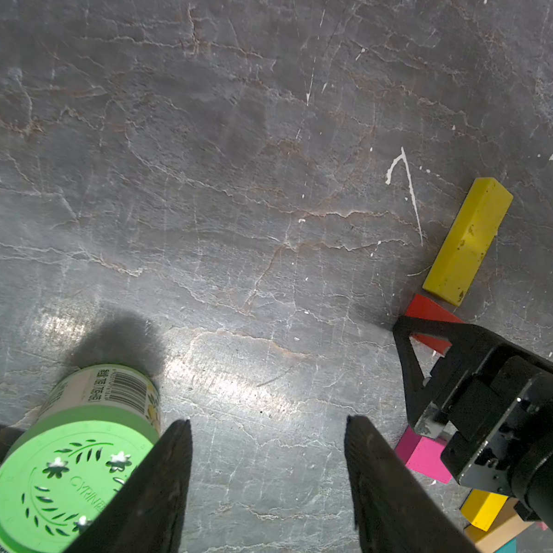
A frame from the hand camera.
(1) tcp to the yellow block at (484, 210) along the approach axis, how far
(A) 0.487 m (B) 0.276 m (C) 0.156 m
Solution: C
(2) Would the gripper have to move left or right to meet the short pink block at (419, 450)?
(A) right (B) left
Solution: A
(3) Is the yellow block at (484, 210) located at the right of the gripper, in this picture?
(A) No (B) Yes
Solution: B
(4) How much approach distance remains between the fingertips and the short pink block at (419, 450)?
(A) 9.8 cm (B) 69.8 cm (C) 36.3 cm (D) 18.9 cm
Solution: A
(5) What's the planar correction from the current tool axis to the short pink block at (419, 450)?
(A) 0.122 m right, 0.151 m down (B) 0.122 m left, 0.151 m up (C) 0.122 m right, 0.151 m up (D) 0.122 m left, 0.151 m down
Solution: A
